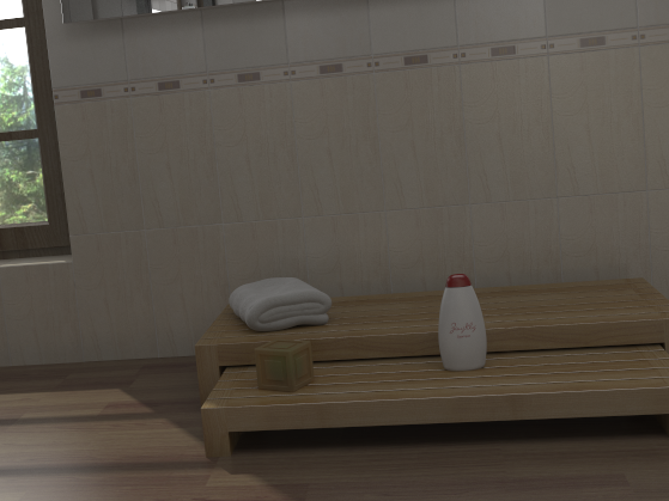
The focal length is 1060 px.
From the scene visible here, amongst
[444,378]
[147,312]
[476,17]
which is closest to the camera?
[444,378]

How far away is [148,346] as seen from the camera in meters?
4.07

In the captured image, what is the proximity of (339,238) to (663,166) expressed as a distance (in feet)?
3.79

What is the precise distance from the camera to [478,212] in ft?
12.8

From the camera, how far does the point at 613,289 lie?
3615 mm

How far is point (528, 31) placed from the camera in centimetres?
378

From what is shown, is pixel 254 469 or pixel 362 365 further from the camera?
pixel 362 365

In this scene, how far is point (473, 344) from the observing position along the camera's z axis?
3052mm

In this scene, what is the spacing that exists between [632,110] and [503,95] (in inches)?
17.4

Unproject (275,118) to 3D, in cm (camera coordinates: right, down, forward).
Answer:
(-22, -48, 389)

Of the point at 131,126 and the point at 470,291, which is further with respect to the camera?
the point at 131,126

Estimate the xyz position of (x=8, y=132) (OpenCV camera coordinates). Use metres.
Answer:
(-1.30, -0.47, 4.14)

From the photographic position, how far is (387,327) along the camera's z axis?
3.33 metres

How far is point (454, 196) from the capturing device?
12.8 ft

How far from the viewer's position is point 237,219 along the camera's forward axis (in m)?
3.96

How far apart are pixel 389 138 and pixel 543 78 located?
0.57m

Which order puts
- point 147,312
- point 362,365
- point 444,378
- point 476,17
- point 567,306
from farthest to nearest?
point 147,312 → point 476,17 → point 567,306 → point 362,365 → point 444,378

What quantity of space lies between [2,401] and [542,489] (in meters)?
1.95

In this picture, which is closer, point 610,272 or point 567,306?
point 567,306

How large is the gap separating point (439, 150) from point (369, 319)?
0.77 metres

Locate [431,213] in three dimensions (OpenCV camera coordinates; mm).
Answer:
(348, -136, 3908)

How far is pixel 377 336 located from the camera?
3233 mm

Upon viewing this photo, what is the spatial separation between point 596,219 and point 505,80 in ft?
1.93
